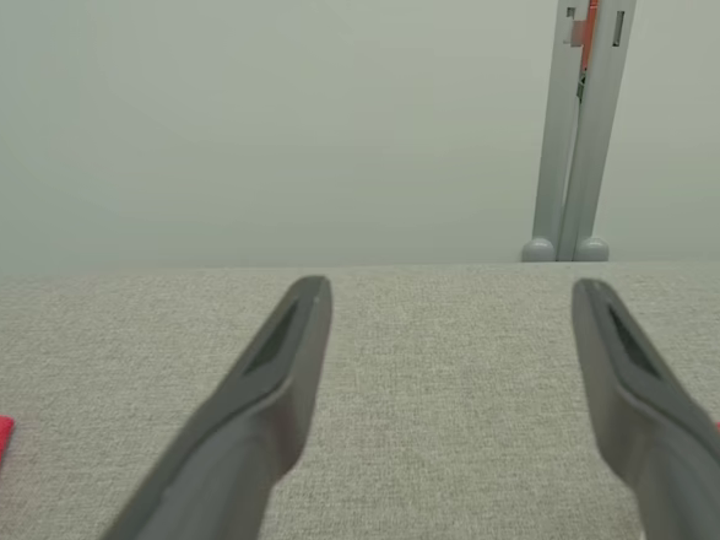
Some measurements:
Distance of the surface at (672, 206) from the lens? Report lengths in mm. Looks like 673 millimetres.
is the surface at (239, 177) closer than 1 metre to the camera yes
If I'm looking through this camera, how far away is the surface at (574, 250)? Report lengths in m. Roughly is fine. 0.71 metres.
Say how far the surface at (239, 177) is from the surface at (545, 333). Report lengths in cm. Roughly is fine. Looks like 45 centimetres.
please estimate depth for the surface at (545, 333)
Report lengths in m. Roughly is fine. I'd say 0.33 metres.
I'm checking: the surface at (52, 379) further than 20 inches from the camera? no
